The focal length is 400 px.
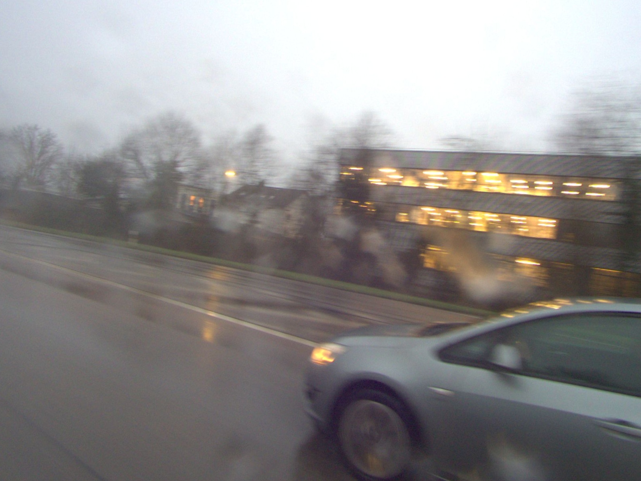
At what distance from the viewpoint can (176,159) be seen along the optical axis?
33.4m

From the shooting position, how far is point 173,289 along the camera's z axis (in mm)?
10041

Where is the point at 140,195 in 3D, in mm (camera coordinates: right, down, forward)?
(-16843, -4050, 38562)

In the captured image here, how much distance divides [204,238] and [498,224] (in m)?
19.4

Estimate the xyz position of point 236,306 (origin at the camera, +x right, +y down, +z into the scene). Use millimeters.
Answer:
(-1859, 1406, 8919)

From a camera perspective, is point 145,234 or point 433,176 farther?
point 145,234

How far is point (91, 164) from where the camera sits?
35.8m

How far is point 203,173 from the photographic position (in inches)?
1167

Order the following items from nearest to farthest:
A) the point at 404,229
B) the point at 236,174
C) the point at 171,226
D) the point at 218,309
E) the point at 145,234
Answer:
1. the point at 218,309
2. the point at 404,229
3. the point at 236,174
4. the point at 171,226
5. the point at 145,234

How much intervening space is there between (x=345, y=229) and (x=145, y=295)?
14679 mm

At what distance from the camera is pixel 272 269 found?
2102cm

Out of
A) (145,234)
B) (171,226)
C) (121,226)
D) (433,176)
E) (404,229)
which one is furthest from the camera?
(121,226)

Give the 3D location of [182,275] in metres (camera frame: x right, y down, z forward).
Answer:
(-4.55, 1.13, 13.38)

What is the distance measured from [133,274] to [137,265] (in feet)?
8.68

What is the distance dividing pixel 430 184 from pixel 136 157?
23.7 meters

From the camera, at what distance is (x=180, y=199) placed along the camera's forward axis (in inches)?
1272

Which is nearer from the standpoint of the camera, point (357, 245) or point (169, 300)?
point (169, 300)

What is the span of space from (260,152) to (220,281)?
66.6 ft

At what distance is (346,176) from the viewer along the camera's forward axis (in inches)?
855

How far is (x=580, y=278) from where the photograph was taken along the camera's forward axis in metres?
16.8

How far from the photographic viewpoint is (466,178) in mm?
21243

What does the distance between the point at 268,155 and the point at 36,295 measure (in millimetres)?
20796

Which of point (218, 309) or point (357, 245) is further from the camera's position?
point (357, 245)
